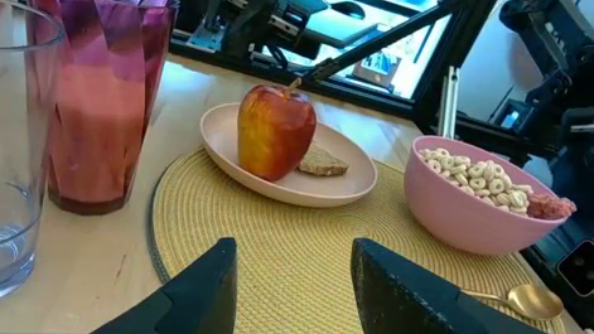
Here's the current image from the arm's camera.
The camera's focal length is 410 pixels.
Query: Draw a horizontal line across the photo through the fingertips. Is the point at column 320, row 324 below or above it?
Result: The point at column 320, row 324 appears below the fingertips in the photo.
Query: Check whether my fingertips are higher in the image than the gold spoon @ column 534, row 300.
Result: Yes.
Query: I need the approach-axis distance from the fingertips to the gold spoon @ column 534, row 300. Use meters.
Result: 0.219 m along the approach axis.
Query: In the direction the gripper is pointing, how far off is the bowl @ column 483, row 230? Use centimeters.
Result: 25.1 cm forward.
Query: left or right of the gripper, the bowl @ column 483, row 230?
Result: Right, judging by the image.
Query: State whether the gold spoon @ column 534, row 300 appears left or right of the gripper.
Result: That's right.
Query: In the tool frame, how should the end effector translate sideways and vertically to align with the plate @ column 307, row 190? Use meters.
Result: Move 0.041 m right and 0.094 m down.
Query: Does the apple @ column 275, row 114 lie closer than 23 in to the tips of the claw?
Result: Yes
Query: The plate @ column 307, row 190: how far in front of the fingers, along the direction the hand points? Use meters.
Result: 0.292 m from the fingertips.
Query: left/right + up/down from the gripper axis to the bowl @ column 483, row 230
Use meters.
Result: The gripper should go 0.205 m right and 0.118 m down.
